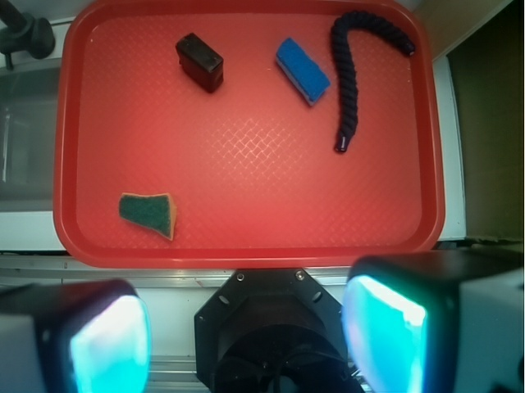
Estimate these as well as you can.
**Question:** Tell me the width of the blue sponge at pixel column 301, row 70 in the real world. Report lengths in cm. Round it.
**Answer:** about 3 cm

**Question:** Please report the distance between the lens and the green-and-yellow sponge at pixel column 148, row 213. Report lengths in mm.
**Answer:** about 267 mm

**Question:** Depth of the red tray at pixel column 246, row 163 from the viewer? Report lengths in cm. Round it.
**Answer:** about 29 cm

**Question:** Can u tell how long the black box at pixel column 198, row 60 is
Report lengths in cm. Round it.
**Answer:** about 6 cm

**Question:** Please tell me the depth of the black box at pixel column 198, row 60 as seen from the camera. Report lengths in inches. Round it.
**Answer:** about 10 in

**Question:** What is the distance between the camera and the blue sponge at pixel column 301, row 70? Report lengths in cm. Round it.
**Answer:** about 28 cm

